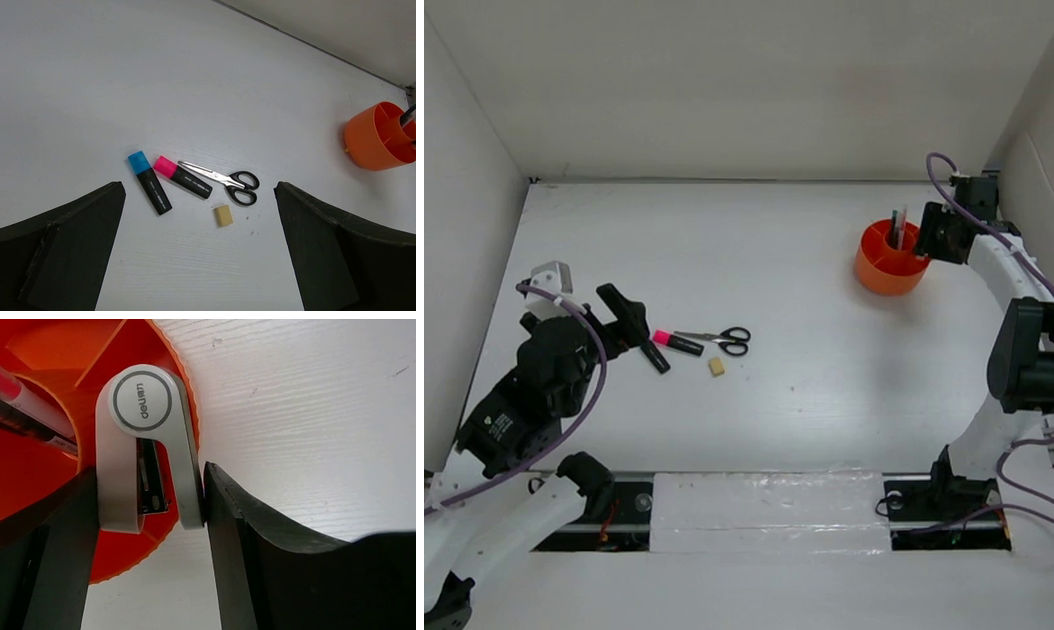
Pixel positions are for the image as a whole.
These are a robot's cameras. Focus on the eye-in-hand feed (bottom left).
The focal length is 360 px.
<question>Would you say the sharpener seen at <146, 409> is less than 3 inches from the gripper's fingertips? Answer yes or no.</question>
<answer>Yes.</answer>
